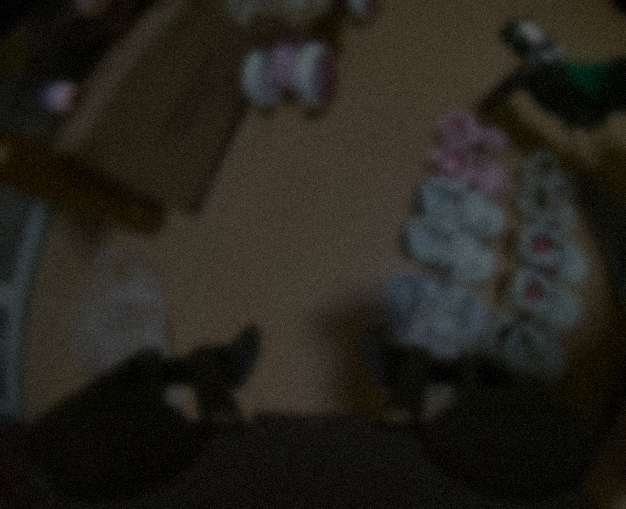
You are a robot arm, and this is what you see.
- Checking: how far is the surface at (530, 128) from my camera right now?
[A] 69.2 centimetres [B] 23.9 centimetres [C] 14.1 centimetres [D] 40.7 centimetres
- D
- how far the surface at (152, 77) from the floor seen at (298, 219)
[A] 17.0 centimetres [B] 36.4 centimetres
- B
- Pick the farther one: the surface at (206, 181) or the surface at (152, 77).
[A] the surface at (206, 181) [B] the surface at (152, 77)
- A
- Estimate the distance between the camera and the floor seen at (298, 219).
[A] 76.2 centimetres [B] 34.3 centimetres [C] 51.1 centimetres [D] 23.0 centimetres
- C
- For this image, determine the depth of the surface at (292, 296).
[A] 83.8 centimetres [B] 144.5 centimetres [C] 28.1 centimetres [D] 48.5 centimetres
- D
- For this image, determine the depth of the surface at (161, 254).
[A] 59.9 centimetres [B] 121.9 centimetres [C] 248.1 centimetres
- A
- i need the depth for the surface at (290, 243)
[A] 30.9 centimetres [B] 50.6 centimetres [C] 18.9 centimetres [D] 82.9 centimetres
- B
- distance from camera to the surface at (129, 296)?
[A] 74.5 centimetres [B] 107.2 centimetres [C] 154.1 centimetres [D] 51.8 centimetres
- D
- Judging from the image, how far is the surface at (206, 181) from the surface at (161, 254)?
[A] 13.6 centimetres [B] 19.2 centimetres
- B
